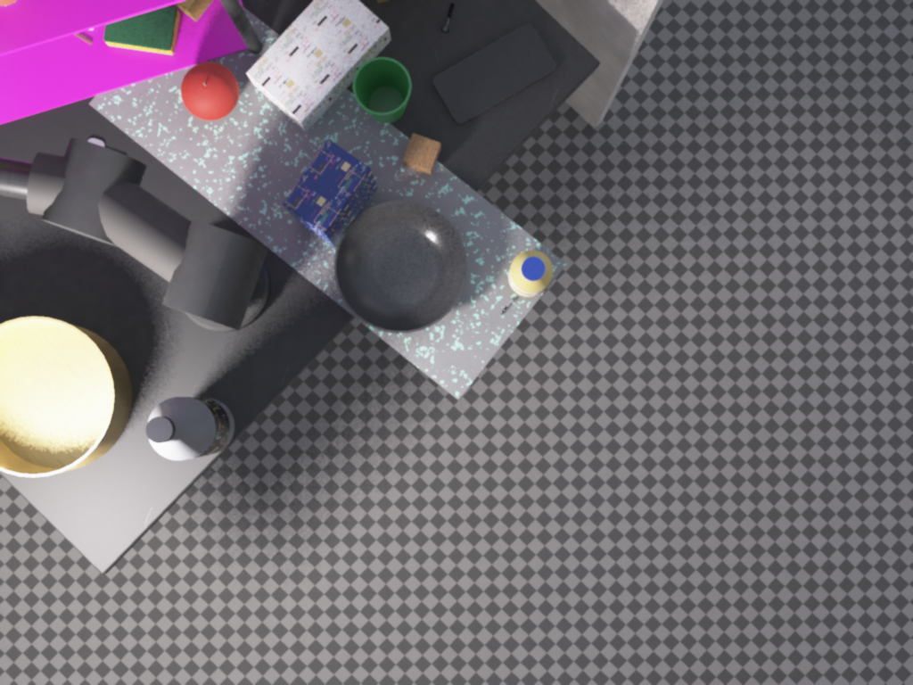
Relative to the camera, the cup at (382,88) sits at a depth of 1.92 m.
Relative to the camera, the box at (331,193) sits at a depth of 1.76 m.
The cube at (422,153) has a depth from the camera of 1.89 m.
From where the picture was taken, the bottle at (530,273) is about 1.80 m away.
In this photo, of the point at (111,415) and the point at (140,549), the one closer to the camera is the point at (111,415).
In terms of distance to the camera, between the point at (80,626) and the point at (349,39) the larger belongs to the point at (80,626).
